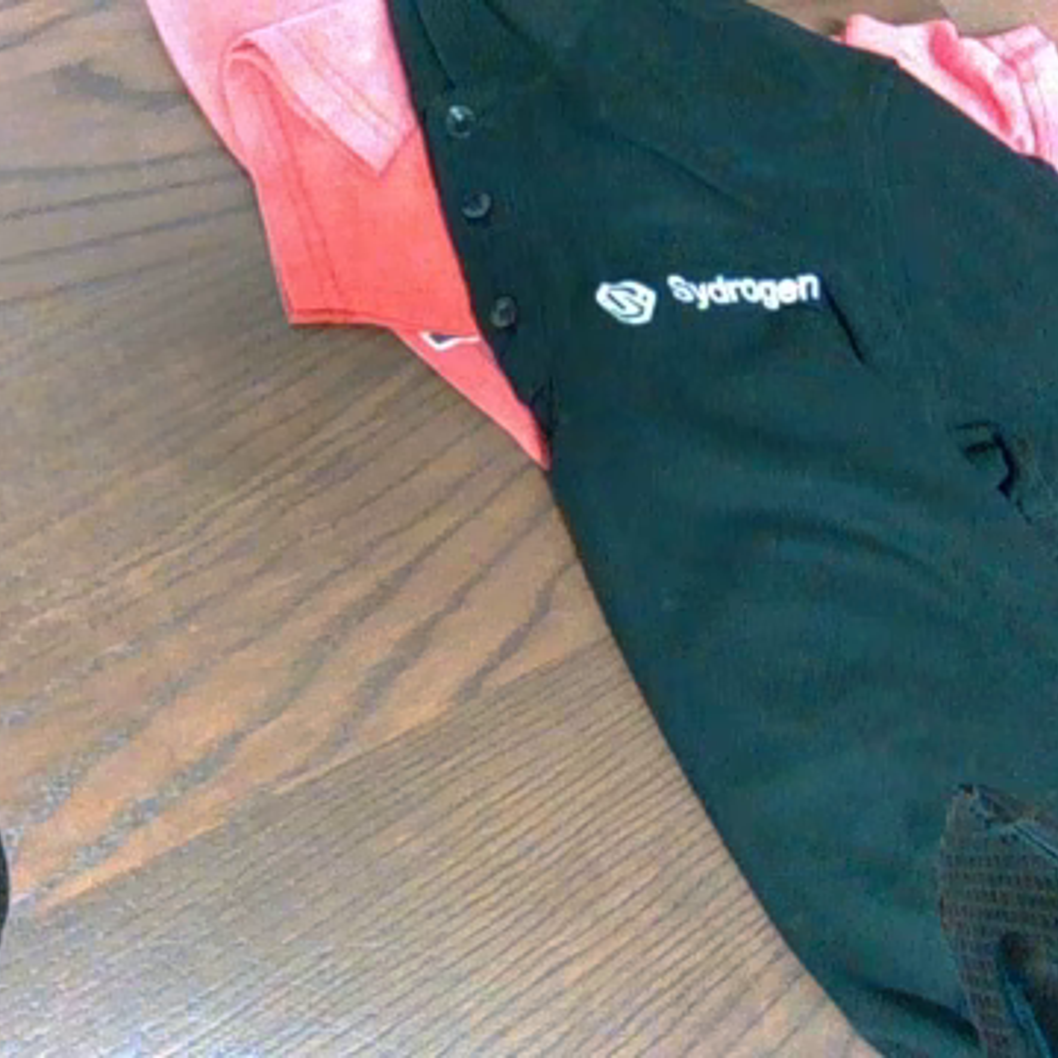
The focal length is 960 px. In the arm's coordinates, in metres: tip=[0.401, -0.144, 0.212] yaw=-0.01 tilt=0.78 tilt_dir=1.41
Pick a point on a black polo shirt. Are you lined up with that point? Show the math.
Black polo shirt: pixel (839, 342)
Where the gripper would land if it went straight down: (362, 867)
Gap right in the image ≈ 0.169 m
Gap up in the image ≈ 0.186 m
Image right, in the arm's axes = (cos(yaw), sin(yaw)) = (cos(-0.01), sin(-0.01)) = (1.000, -0.010)
Image up, in the arm's axes = (-sin(yaw), cos(yaw)) = (0.010, 1.000)
Move = gap right × image right + gap up × image up = 0.169 × (1.000, -0.010) + 0.186 × (0.010, 1.000) = (0.171, 0.184) m
New position = tip + move = (0.401, -0.144) + (0.171, 0.184) = (0.572, 0.040) m
Length of the move = √(0.171² + 0.184²) = 0.251 m
Lined up (within 0.02 m)? 0.251 ≥ 0.02, so no
